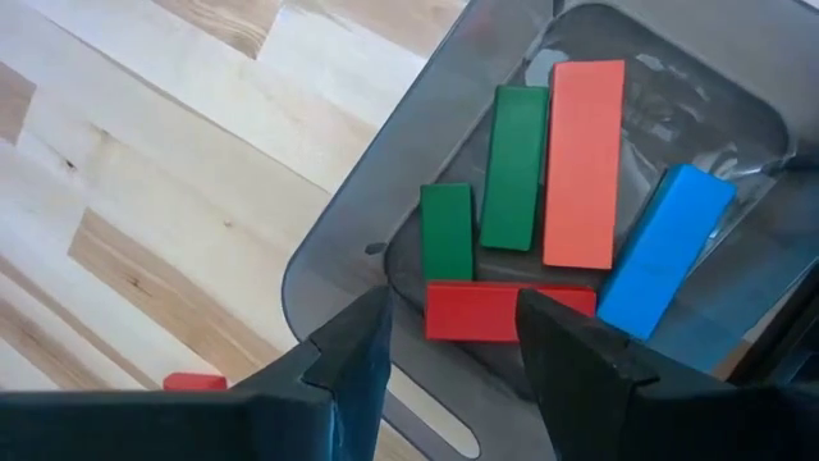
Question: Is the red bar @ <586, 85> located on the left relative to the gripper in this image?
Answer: no

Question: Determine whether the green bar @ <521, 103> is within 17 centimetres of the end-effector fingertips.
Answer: yes

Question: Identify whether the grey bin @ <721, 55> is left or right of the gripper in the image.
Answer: Confirmed: right.

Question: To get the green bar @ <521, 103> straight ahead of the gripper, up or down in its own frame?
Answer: For pointing at the green bar @ <521, 103>, the required vertical shift in the tool frame is up.

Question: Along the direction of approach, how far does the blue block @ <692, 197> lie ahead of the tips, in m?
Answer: Estimated 0.070 metres.

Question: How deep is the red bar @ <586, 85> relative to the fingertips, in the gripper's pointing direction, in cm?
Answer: About 9.5 centimetres, forward only.

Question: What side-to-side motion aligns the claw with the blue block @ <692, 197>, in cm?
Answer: 10.5 centimetres right to line up with the blue block @ <692, 197>.

